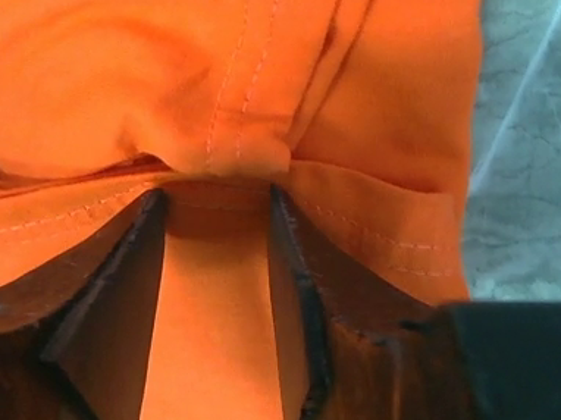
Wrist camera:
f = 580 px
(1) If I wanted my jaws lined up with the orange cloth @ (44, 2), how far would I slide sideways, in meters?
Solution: 0.041m to the left.
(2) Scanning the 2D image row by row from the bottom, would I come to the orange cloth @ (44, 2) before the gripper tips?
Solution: No.
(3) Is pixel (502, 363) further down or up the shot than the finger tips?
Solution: In the shot, pixel (502, 363) appears further down.
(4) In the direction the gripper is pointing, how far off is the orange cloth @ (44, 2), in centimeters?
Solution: 3.1cm along the approach axis.
